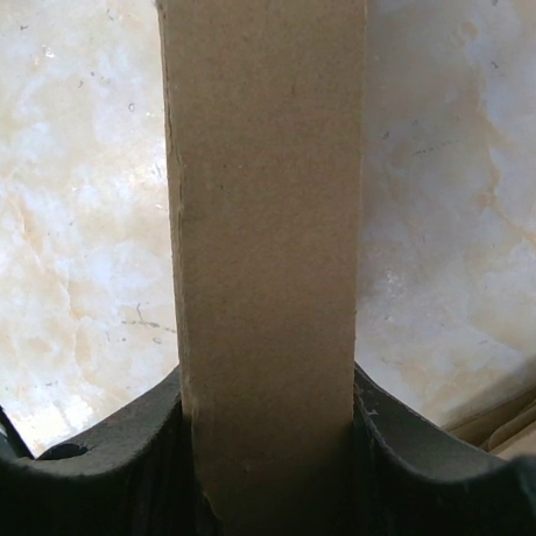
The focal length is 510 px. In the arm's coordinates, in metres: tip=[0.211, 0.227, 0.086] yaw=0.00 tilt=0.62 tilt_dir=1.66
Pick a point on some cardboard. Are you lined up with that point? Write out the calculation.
Cardboard: pixel (262, 58)
Going straight down, the gripper lands at: (272, 352)
Error right in the picture ~ 0.004 m
Error up in the picture ~ 0.070 m
Picture right, in the arm's axes = (cos(yaw), sin(yaw)) = (cos(0.00), sin(0.00)) = (1.000, 0.000)
Picture up, in the arm's axes = (-sin(yaw), cos(yaw)) = (0.000, 1.000)
Move = error right * picture right + error up * picture up = 0.004 * (1.000, 0.000) + 0.070 * (0.000, 1.000) = (0.004, 0.070) m
Goal = tip + move = (0.211, 0.227) + (0.004, 0.070) = (0.215, 0.297) m
Distance to move = sqrt(0.004**2 + 0.070**2) = 0.070 m
Lined up (within 0.02 m)? 0.070 >= 0.02, so no
